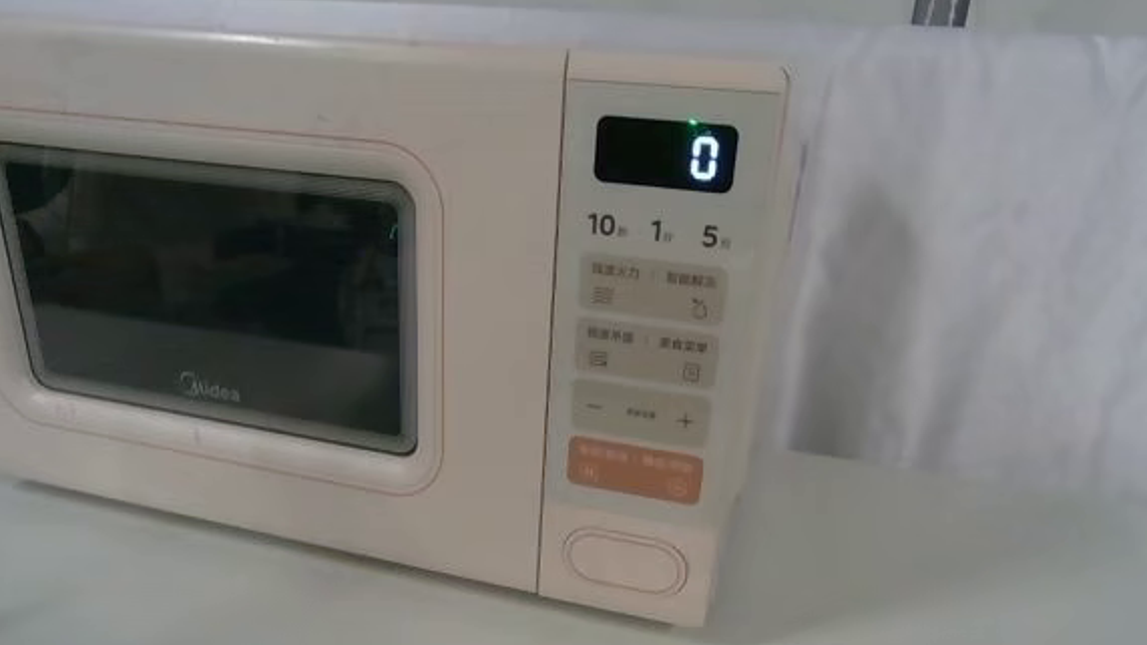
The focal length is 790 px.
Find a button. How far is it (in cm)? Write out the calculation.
Pixel: (629, 557)
Endpoints: (563, 550), (685, 572)
Span in pixels = √((685 − 563)² + (572 − 550)²) = 124 px
Real span ≈ 5.7 cm
Depth = focal length × real span / span in pixels = 790 × 5.7 / 124 = 36.3 cm
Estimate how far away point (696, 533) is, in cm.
34.6
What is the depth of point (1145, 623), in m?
0.421
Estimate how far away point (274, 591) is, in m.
0.387
